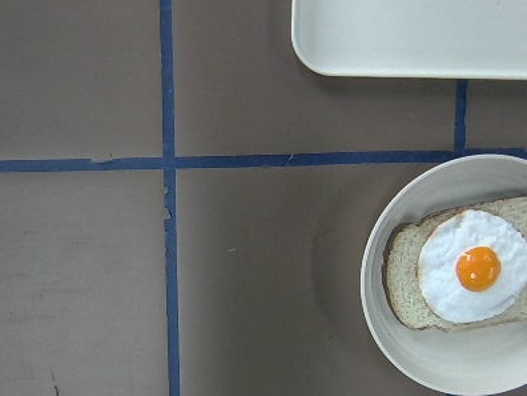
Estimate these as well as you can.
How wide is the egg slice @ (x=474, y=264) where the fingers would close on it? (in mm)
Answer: Roughly 91 mm.
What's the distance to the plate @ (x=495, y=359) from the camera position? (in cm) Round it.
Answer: Roughly 53 cm.
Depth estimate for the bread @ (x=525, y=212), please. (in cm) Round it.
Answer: Roughly 50 cm.
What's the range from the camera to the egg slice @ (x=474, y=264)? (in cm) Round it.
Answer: Roughly 49 cm.
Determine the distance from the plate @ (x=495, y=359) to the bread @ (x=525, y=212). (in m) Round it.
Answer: Roughly 0.13 m.
